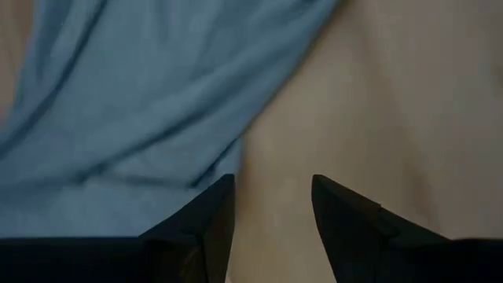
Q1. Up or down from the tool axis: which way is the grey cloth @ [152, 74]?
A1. Up.

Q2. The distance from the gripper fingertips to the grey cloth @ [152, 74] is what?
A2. 5.6 in.

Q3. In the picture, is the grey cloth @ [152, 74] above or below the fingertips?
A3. Above.

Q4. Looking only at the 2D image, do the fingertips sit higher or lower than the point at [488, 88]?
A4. Lower.

